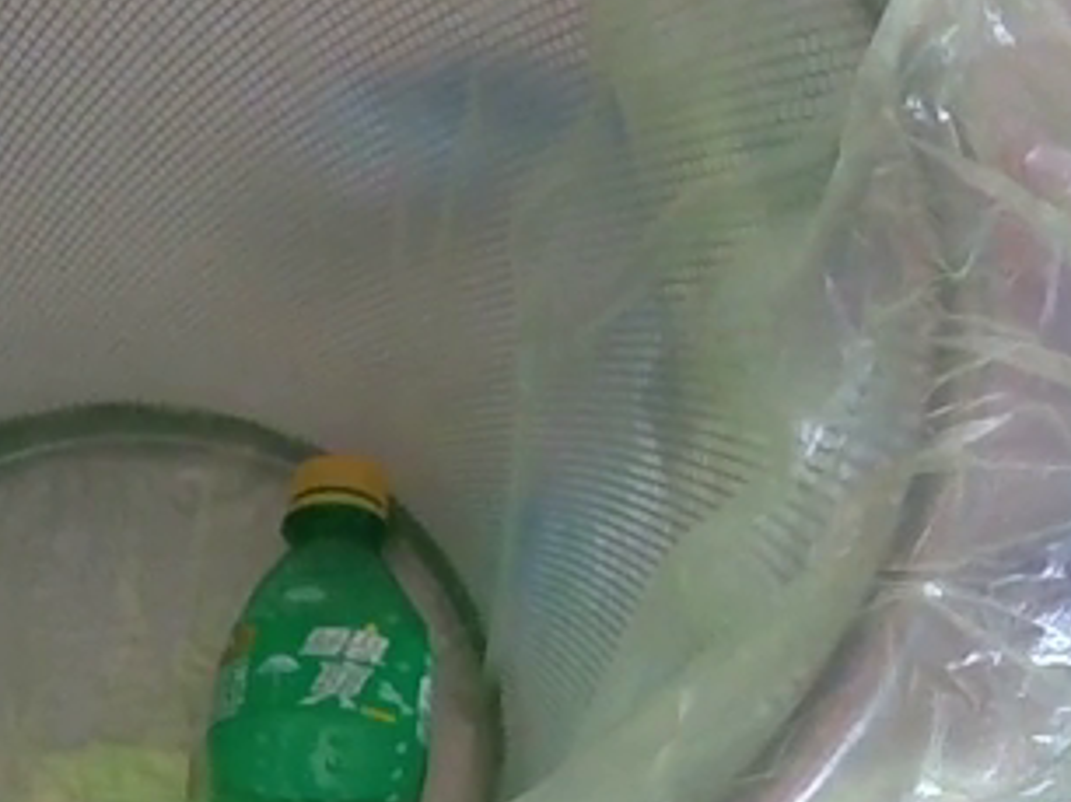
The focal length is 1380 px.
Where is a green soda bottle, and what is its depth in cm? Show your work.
Position in the image: (316, 744)
Edges: (212, 720), (424, 748)
Apparent span = √((424 − 212)² + (748 − 720)²) = 214 px
Actual span ≈ 5.9 cm
Distance = focal length × actual span / apparent span = 1380 × 5.9 / 214 = 38.0 cm
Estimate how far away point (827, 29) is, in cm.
21.9
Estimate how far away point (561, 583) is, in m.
0.36
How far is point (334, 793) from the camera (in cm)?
37.3
